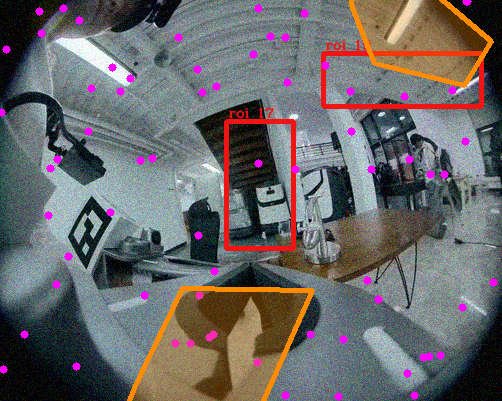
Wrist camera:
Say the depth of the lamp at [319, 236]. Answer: Roughly 1.2 ft from the viewpoint.
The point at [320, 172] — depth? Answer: Somewhere near 5.4 ft.
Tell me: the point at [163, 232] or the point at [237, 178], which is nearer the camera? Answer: The nearer one is the point at [163, 232].
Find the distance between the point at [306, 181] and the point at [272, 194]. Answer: The distance is about 2.1 ft.
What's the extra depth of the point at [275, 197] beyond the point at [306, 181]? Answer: The point at [275, 197] is 1.2 ft farther back.
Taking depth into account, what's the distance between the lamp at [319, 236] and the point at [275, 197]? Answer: Roughly 5.9 ft in a straight line.
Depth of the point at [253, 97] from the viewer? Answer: Looks like 4.8 ft.
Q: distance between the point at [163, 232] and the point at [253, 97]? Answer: Approximately 9.8 ft.
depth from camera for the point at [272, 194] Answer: I'd say 7.1 ft.
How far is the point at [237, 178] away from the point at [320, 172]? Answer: Straight line: 6.6 ft.
